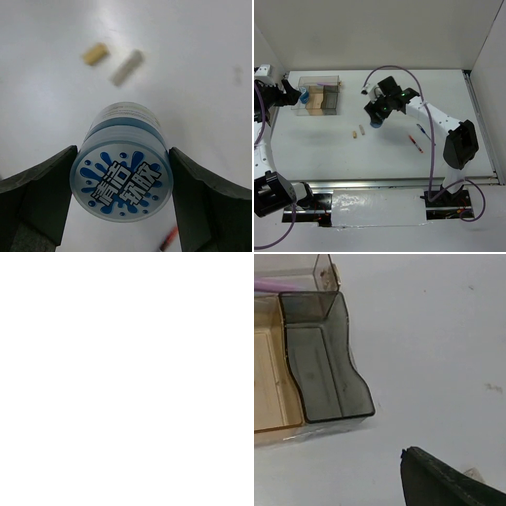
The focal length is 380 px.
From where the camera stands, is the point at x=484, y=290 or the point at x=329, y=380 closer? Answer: The point at x=329, y=380
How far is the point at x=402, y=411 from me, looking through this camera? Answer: ~501 millimetres
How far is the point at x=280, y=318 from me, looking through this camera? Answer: ~424 millimetres
